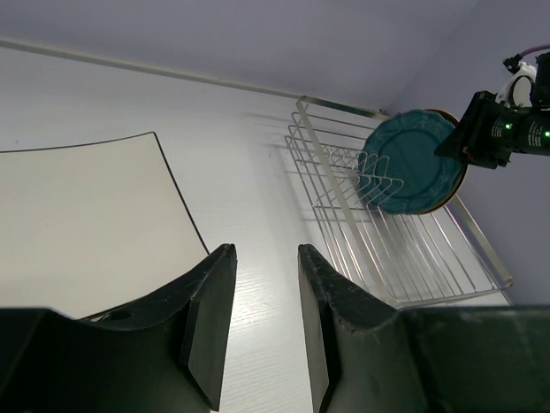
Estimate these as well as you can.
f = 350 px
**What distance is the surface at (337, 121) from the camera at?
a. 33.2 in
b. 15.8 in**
a

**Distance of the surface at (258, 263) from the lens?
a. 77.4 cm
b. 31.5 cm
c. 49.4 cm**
c

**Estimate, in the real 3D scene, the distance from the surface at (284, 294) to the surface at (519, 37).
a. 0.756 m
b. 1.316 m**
a

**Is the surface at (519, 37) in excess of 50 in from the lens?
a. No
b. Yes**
a

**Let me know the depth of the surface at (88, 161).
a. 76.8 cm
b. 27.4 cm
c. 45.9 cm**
c

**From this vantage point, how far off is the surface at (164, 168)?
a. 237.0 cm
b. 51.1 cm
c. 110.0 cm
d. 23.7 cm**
b

